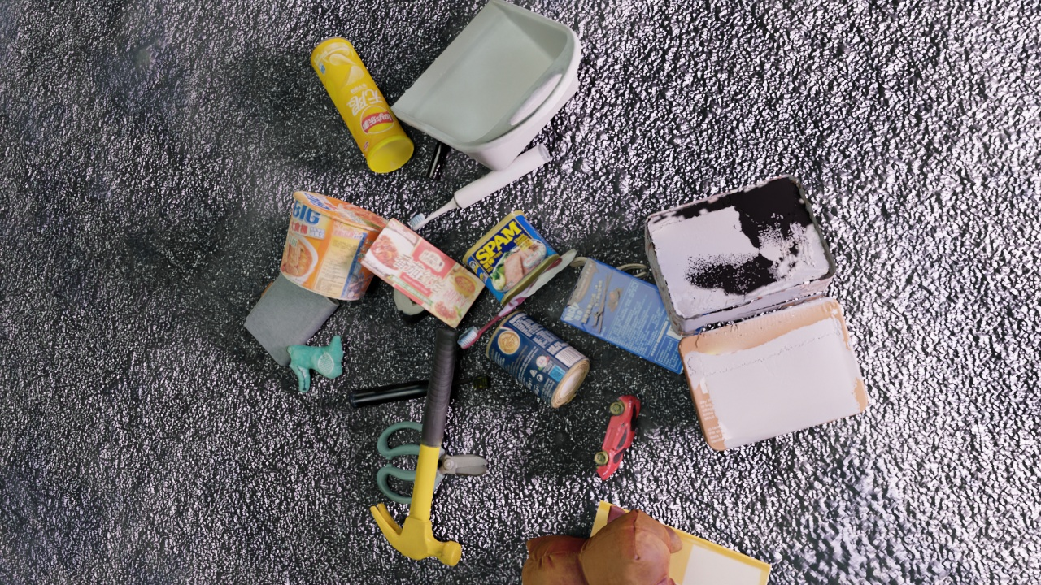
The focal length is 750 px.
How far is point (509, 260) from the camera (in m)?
0.936
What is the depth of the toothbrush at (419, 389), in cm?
102.0
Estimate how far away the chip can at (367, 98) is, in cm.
109.5
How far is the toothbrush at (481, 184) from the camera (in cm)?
102.3
